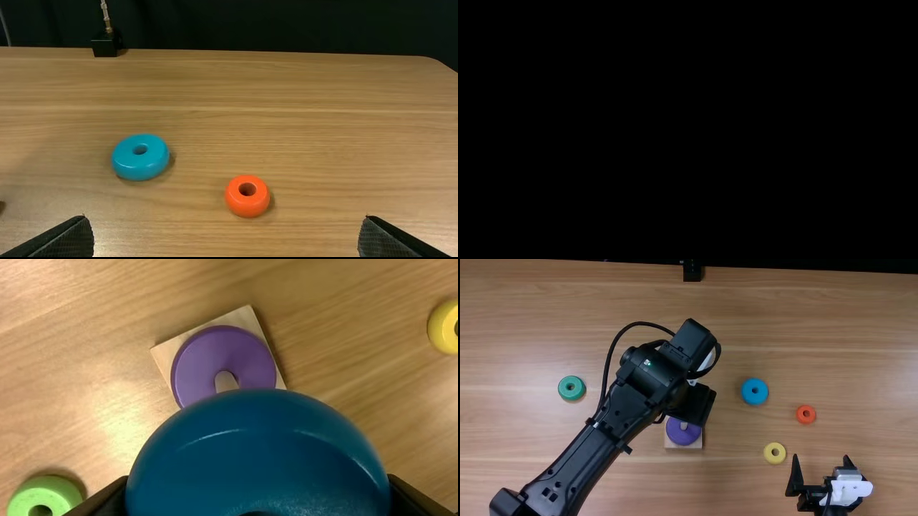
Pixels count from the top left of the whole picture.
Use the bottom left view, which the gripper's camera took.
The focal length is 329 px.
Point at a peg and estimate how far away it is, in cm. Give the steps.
Position in the image: (227, 381)
Opposite edges: (214, 383), (235, 378)
Size in the image = √((235 - 214)² + (383 - 378)²) = 22 px
Actual size ≈ 1.4 cm
Distance from the camera = focal length × actual size / size in the image = 329 × 1.4 / 22 = 20.9 cm
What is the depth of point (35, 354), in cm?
24.8
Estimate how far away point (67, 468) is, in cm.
27.1
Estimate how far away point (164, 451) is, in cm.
7.2
